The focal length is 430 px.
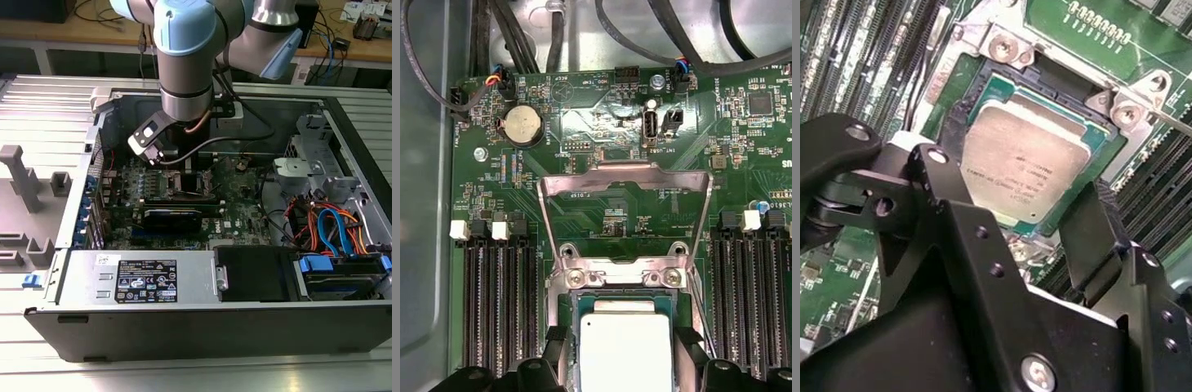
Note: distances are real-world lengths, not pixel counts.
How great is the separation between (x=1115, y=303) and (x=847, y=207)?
7.1cm

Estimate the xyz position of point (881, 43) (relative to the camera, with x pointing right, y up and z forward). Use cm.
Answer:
(-3.5, 4.6, 12.9)

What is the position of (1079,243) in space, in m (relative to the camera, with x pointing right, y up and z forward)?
(0.028, -0.016, 0.147)

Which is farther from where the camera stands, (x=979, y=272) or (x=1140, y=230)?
(x=1140, y=230)

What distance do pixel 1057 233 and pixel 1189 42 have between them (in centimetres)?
8.5

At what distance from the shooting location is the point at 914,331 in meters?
0.068

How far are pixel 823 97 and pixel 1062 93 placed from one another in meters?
0.078

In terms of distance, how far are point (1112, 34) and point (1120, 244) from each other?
2.51 inches

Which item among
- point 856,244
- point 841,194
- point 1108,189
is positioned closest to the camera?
point 841,194

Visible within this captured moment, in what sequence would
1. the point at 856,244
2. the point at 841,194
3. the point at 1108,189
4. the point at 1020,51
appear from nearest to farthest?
the point at 841,194
the point at 1020,51
the point at 1108,189
the point at 856,244

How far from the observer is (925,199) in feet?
0.336

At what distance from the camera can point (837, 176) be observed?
96 millimetres

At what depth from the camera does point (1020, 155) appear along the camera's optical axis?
0.145m

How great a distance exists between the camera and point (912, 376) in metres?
0.062

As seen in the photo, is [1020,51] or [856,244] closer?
[1020,51]

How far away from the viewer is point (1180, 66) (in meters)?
0.136

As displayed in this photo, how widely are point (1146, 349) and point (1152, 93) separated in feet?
0.290

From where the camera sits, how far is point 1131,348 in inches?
3.41

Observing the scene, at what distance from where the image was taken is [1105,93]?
0.455 ft

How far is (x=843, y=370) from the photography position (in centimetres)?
5.8

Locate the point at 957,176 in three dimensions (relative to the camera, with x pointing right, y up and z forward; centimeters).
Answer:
(-1.0, 0.5, 11.1)

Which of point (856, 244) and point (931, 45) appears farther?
point (856, 244)

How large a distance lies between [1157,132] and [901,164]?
0.297 feet
